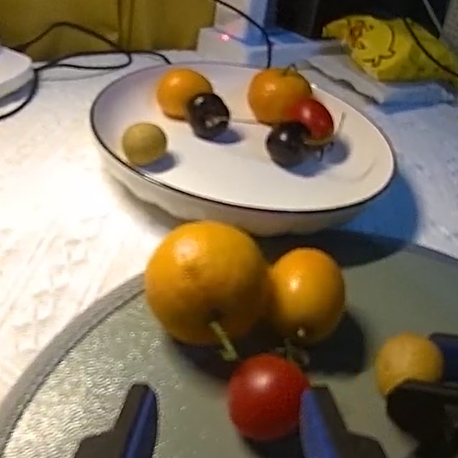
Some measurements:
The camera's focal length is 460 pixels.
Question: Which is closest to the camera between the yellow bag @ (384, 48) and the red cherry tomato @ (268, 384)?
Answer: red cherry tomato

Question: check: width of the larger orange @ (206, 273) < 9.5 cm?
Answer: Yes.

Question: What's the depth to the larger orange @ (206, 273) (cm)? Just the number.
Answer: 14.2

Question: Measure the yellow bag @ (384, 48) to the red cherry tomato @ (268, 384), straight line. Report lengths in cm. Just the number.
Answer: 35.4

